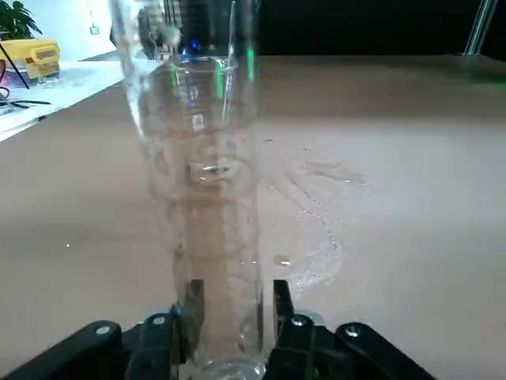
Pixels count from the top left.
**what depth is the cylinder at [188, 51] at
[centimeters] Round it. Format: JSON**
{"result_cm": 11}

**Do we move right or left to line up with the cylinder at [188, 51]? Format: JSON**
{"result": "left"}

